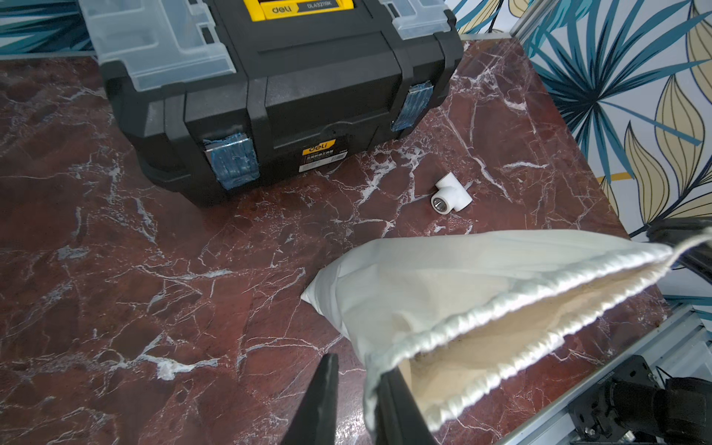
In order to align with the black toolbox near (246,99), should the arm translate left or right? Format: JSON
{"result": "left"}
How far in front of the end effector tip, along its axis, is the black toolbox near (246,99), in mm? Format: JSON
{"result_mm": 194}
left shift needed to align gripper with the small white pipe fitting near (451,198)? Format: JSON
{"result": false}
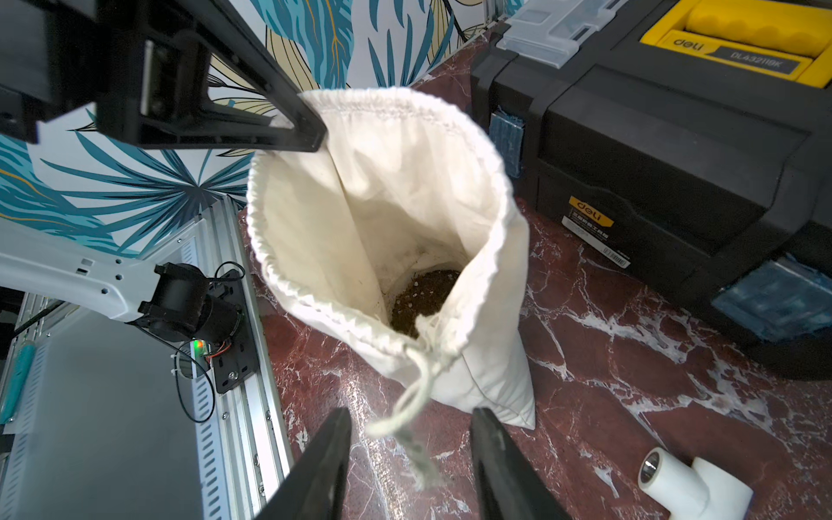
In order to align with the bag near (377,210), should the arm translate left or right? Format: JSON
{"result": "left"}
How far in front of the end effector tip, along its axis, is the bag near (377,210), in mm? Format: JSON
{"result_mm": 116}
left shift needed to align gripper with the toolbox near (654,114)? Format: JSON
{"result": false}
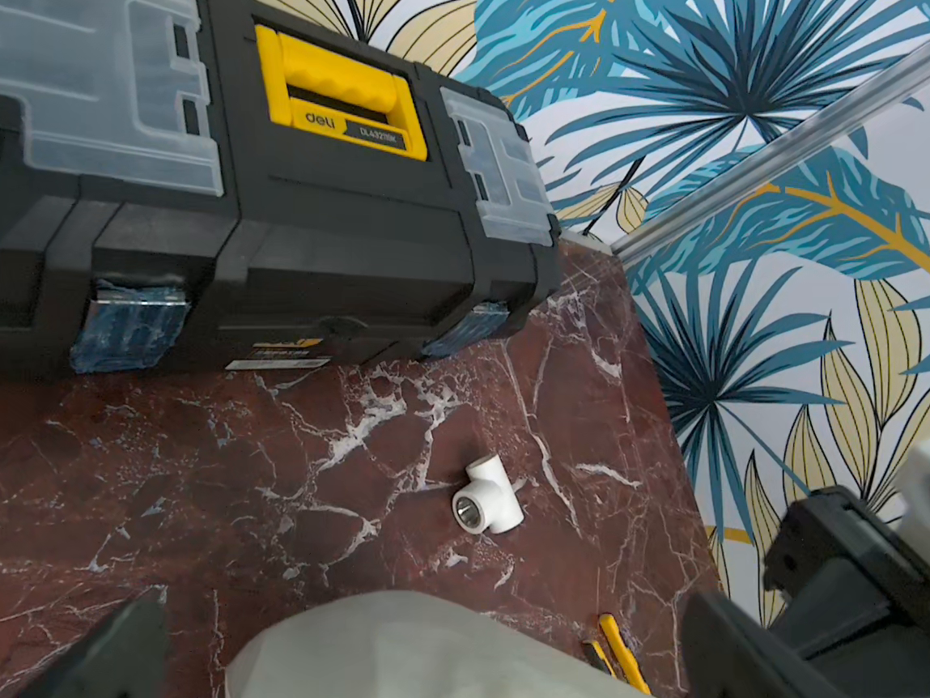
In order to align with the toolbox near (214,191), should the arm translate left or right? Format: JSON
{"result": "left"}
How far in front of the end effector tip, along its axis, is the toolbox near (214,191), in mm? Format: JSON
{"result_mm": 203}
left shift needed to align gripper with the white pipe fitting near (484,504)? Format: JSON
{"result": false}
